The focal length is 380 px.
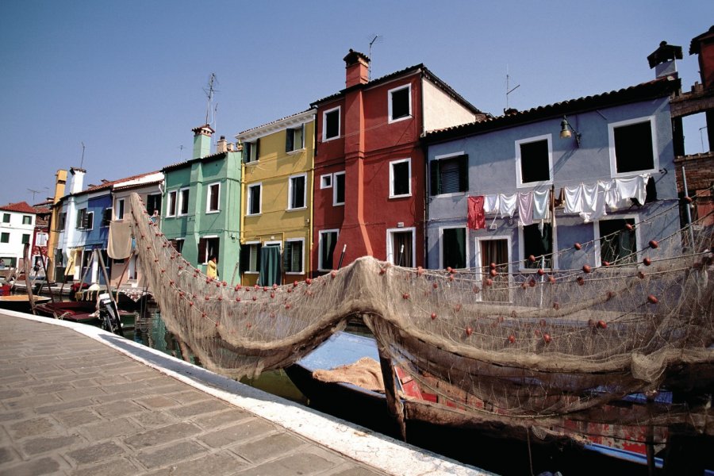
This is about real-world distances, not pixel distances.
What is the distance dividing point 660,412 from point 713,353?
0.65 metres

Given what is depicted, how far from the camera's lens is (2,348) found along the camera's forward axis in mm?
6910

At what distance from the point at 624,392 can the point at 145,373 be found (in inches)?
230

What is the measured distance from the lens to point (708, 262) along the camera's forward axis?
283cm

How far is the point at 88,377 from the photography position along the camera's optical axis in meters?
5.19

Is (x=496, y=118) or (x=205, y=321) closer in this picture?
(x=205, y=321)

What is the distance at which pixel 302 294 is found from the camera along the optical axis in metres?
4.85

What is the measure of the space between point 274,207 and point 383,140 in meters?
7.91

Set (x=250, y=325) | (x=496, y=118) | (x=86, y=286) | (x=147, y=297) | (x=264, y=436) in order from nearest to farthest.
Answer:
(x=264, y=436), (x=250, y=325), (x=496, y=118), (x=147, y=297), (x=86, y=286)

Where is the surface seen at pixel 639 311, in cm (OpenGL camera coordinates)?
(235, -61, -314)

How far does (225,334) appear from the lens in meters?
5.66

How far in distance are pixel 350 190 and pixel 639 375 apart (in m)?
16.0

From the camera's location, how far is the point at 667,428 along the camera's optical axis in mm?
2938

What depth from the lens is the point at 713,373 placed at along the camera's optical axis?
2693mm

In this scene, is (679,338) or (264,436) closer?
(679,338)

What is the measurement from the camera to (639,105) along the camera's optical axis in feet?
38.6

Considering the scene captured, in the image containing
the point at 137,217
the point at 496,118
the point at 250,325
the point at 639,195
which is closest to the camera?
the point at 250,325

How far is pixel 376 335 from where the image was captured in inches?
163

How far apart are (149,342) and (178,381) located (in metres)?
10.9

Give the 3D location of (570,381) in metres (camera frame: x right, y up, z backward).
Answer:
(1.82, -1.22, -3.21)

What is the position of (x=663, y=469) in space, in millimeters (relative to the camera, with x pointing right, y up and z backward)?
(2737, -2065, -3373)

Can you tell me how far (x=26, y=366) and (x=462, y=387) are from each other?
6338 mm
